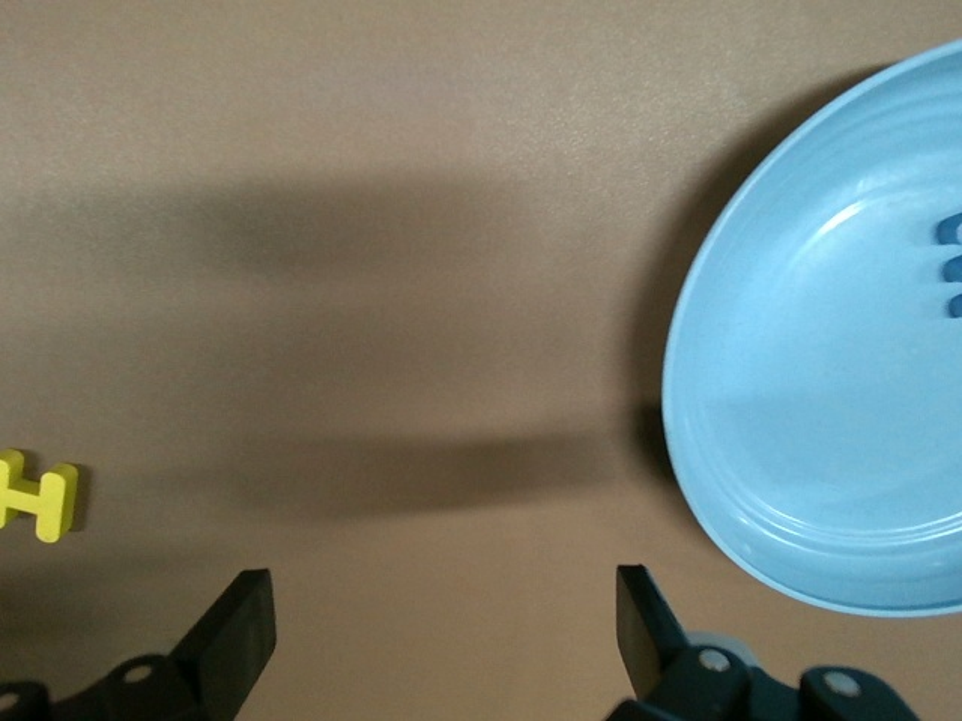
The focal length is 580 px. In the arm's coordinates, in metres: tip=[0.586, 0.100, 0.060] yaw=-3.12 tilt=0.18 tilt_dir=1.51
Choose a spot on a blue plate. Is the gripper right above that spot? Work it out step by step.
Blue plate: at (813, 359)
Where the gripper would land: (457, 467)
Offset right in the image ≈ 0.130 m
Offset up in the image ≈ 0.042 m
Image right, in the arm's axes = (cos(yaw), sin(yaw)) = (cos(-3.12), sin(-3.12)) = (-1.000, -0.022)
Image up, in the arm's axes = (-sin(yaw), cos(yaw)) = (0.022, -1.000)
Move = offset right × image right + offset up × image up = 0.130 × (-1.000, -0.022) + 0.042 × (0.022, -1.000) = (-0.129, -0.045) m
Target = tip + move = (0.586, 0.100) + (-0.129, -0.045) = (0.457, 0.055) m
Distance to move = √((-0.129)² + (-0.045)²) = 0.137 m
Lined up (within 0.02 m)? 0.137 ≥ 0.02, so no
